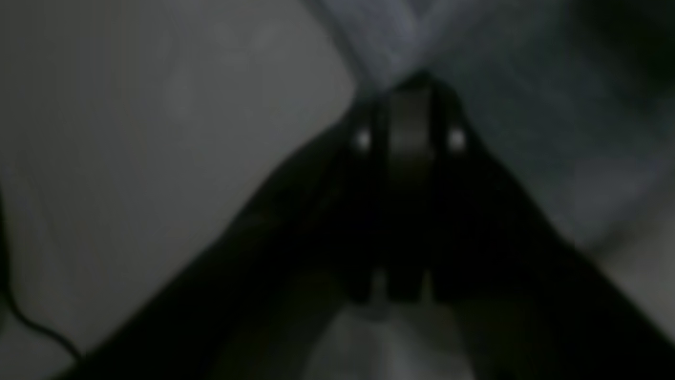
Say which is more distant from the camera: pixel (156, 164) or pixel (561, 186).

Looks like pixel (156, 164).

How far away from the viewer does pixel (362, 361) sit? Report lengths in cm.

I'd say 18.1 cm.

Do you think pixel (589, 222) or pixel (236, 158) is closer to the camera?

Pixel (589, 222) is closer to the camera.

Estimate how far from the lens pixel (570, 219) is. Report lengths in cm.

It's roughly 12.3 cm from the lens.

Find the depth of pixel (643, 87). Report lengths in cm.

Its depth is about 11.0 cm.

